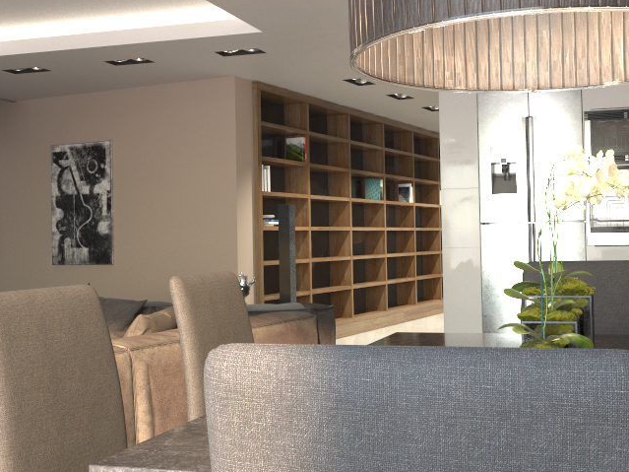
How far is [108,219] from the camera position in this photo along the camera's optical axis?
27.2 feet

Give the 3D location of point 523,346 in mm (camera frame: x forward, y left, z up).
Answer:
(1582, -386, -204)

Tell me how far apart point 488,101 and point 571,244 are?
4.60ft

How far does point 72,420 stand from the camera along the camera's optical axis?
1713mm

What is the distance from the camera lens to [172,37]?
627 cm

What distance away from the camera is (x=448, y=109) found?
7424 mm

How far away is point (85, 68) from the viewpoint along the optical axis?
7278mm

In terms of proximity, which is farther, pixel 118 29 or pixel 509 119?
pixel 509 119

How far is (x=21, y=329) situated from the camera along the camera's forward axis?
1635mm

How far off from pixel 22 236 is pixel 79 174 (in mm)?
975

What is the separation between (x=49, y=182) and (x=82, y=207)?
517 millimetres

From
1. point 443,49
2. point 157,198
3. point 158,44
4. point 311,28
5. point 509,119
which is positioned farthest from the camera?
point 157,198

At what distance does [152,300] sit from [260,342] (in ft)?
13.9

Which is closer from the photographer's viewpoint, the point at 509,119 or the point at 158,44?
the point at 158,44

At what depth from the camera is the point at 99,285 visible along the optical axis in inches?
330

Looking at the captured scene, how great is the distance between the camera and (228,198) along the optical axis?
25.2 feet

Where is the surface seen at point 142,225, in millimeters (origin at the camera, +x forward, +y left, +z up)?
(8144, 1584, 103)

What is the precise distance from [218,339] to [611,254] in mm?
5362

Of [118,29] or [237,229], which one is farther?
[237,229]

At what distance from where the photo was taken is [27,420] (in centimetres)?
160

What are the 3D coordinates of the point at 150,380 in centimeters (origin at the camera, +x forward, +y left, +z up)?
(337, 62, -55)

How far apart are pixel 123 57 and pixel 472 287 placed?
11.2ft

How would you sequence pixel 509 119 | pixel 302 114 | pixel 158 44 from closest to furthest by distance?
pixel 158 44 < pixel 509 119 < pixel 302 114
